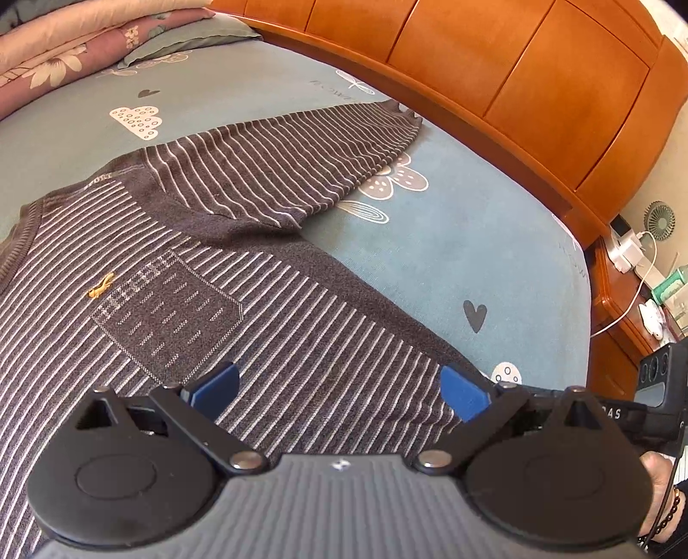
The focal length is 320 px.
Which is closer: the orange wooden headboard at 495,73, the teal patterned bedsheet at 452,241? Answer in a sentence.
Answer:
The nearer one is the teal patterned bedsheet.
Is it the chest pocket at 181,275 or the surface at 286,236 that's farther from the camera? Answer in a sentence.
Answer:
It's the surface at 286,236.
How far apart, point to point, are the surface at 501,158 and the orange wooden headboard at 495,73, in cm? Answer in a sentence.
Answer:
The distance is about 19.3 centimetres.
